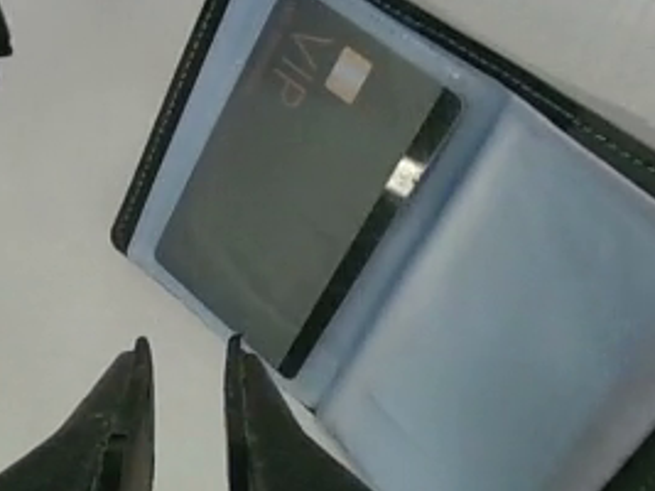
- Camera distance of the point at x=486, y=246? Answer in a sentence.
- In camera coordinates, the point at x=486, y=246 has a depth of 21.3 centimetres.
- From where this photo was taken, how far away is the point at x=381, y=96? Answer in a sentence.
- Measured from the camera, the point at x=381, y=96 is 21.9 centimetres away.
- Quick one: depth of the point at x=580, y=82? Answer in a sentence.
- In camera coordinates, the point at x=580, y=82 has a depth of 20.6 centimetres.
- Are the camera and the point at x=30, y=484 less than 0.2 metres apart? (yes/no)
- Yes.
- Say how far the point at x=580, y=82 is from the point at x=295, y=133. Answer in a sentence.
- The segment joining the point at x=580, y=82 and the point at x=295, y=133 has a length of 6.6 centimetres.
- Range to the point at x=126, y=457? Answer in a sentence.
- The camera is separated from the point at x=126, y=457 by 10.0 centimetres.
